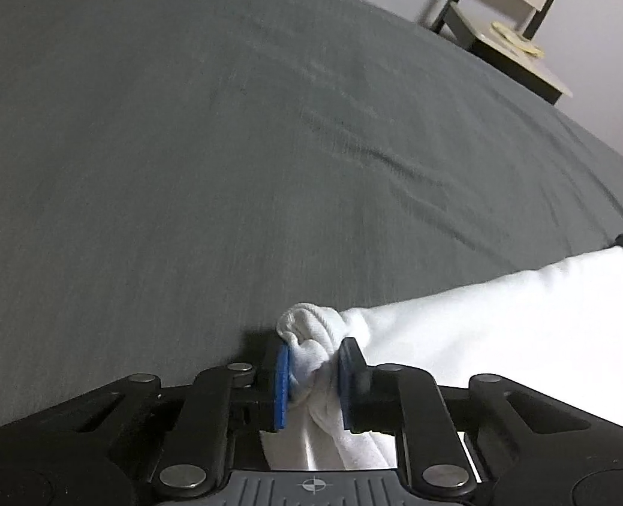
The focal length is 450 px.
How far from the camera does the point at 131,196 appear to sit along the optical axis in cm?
14.7

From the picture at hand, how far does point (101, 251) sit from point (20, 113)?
78 mm

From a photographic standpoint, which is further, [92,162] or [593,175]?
[593,175]

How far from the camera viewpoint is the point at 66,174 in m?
0.140

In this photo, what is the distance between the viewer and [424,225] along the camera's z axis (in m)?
0.210

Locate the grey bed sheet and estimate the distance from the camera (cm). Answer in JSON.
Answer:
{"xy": [135, 123], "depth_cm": 17.0}

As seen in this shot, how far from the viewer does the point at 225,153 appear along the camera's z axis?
7.13 inches

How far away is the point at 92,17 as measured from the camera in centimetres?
21.1

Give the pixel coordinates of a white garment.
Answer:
(524,333)

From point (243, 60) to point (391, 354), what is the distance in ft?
0.609

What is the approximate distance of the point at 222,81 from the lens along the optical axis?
8.48 inches

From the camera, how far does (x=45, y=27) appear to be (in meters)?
0.187

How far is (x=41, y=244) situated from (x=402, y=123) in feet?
0.717

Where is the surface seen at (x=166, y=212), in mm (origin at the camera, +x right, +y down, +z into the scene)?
(-50, -14, 150)

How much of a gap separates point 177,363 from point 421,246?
0.402 ft

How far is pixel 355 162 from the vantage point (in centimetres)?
21.6

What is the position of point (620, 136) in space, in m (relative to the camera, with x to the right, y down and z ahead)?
(1.512, -0.555, 1.736)

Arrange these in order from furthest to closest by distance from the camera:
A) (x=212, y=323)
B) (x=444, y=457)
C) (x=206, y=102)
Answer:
(x=206, y=102), (x=212, y=323), (x=444, y=457)

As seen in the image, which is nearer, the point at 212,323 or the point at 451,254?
the point at 212,323
